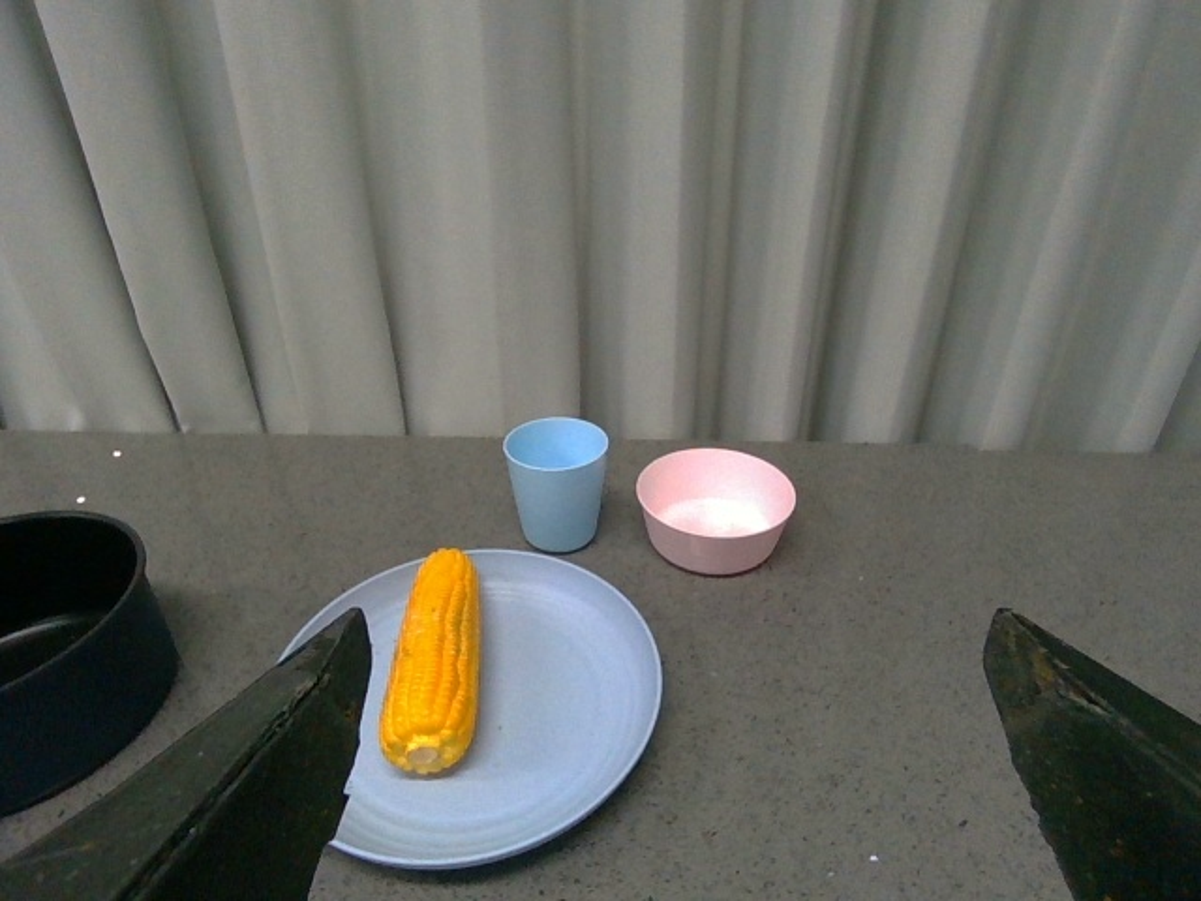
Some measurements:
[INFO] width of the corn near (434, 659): 5 cm
